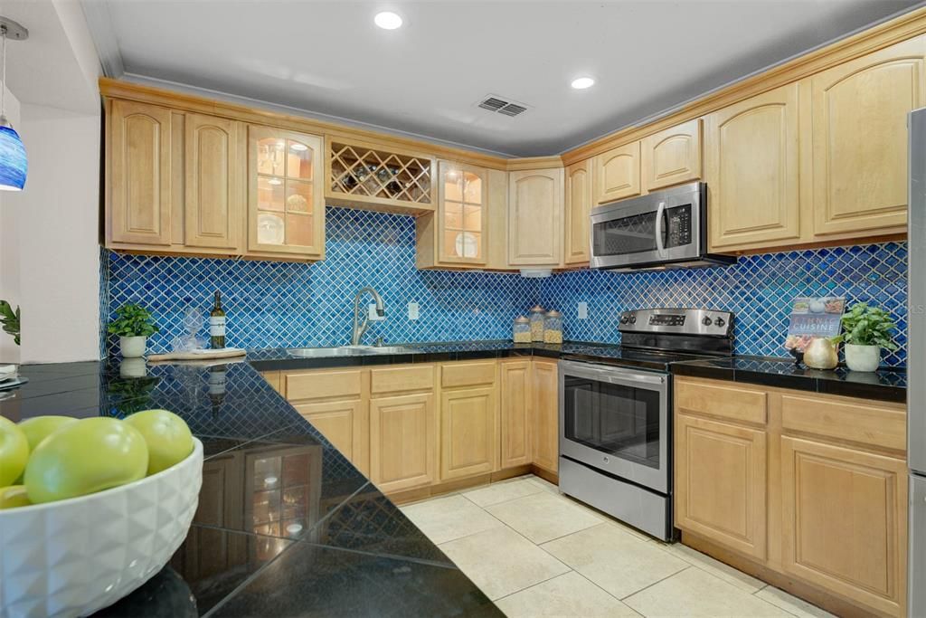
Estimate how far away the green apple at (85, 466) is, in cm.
41.5
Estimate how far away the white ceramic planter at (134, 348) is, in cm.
248.8
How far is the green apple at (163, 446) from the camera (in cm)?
49.7
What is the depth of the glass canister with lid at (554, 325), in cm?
383.4
